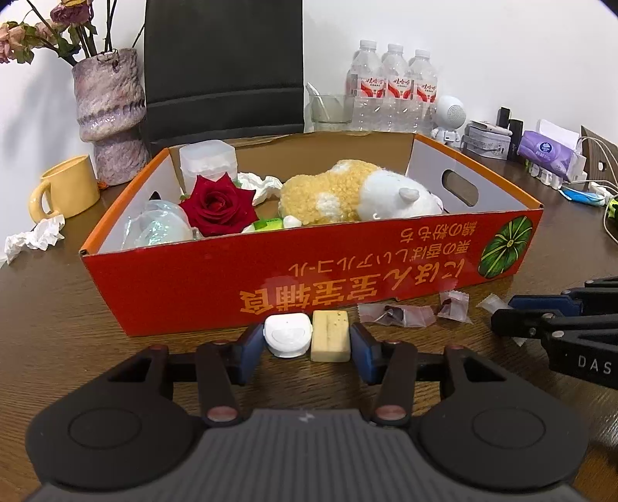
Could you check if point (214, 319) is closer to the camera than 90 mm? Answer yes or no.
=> No.
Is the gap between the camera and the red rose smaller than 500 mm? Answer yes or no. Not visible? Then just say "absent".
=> Yes.
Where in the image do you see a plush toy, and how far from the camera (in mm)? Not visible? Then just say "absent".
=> (359, 197), 233 mm
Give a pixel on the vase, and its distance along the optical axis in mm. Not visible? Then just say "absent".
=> (110, 112), 340 mm
